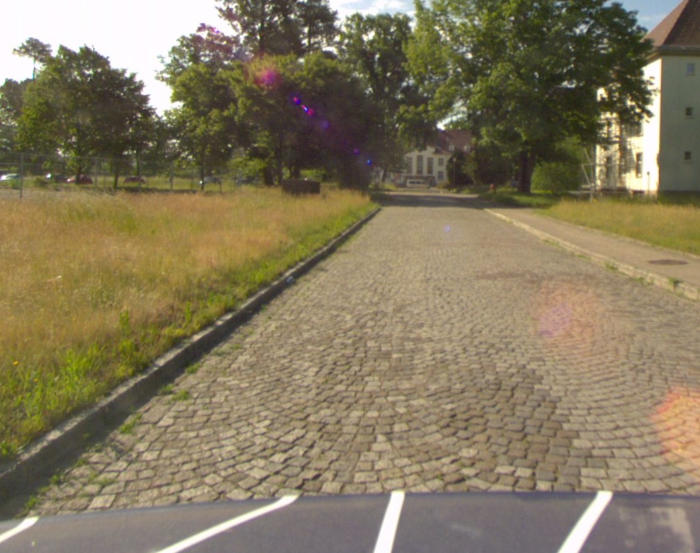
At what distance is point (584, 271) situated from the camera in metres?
11.8

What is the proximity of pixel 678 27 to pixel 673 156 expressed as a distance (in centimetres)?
1120

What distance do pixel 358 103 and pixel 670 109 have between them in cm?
2443

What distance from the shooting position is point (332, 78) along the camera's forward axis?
148 feet

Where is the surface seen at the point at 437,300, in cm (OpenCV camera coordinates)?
(125, 30, 856)

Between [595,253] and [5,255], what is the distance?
11.8 metres

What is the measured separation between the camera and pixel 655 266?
38.4 ft

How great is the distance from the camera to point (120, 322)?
20.3ft

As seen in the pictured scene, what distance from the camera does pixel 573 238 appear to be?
1806 cm

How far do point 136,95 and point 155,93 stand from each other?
281 cm

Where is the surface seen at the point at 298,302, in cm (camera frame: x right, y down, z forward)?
(-68, 33, 893)

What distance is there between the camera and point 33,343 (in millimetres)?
5451

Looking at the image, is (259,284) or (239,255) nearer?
(259,284)

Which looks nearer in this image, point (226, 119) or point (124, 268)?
point (124, 268)

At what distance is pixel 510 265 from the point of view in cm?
1200

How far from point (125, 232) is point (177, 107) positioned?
40268 millimetres

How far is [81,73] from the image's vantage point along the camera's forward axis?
49374 mm

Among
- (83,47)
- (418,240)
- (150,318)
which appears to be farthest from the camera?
(83,47)

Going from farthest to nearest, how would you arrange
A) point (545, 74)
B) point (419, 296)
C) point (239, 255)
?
point (545, 74), point (239, 255), point (419, 296)

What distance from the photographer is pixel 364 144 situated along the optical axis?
151 ft

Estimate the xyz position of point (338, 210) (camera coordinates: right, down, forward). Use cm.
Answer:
(-33, -256, 2311)

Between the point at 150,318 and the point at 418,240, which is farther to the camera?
the point at 418,240

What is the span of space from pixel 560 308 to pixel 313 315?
325cm
